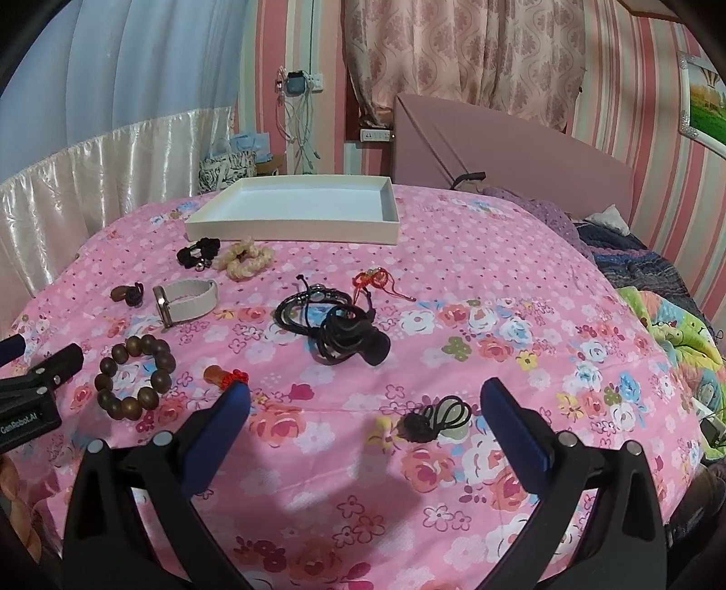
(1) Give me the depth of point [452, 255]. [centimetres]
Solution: 36.1 centimetres
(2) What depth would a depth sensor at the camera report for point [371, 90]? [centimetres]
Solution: 104.6 centimetres
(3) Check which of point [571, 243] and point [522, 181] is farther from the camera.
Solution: point [522, 181]
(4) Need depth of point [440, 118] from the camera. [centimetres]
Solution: 109.5 centimetres
